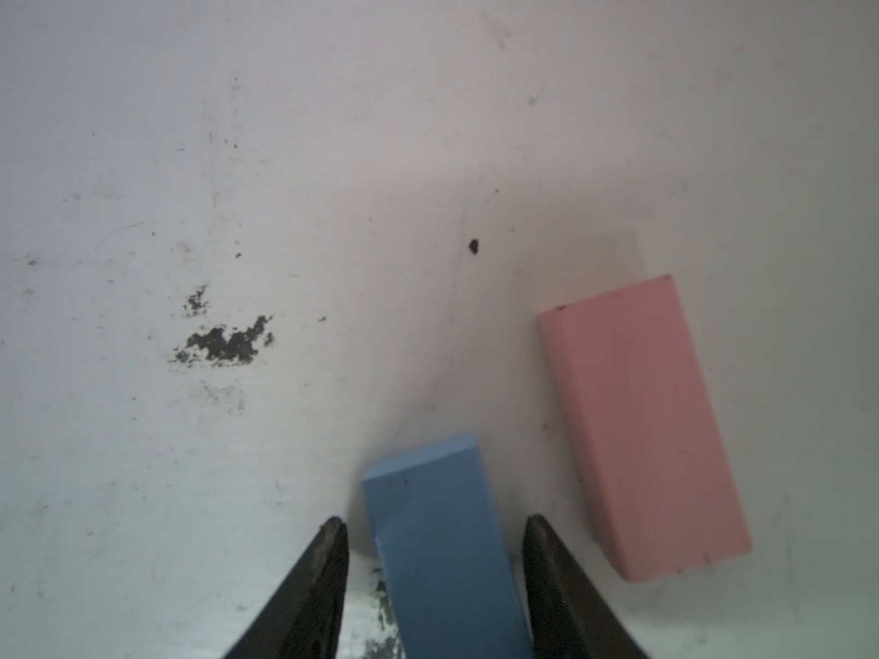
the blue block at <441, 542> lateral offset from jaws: 0.1 cm right
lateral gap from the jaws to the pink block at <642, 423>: 4.6 cm right
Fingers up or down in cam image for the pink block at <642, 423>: up
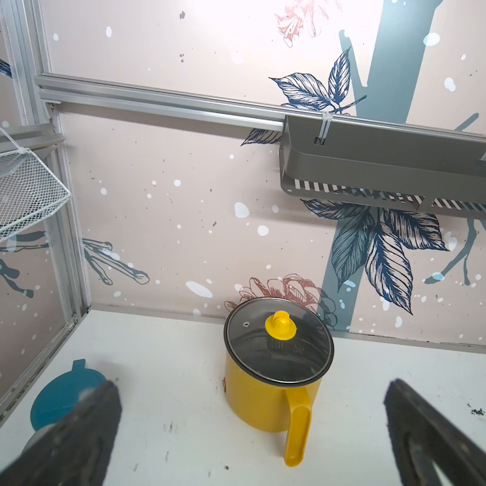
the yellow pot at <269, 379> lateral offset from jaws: 2.5 cm right
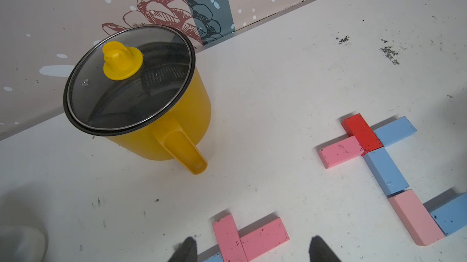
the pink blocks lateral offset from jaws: 2.7 cm left
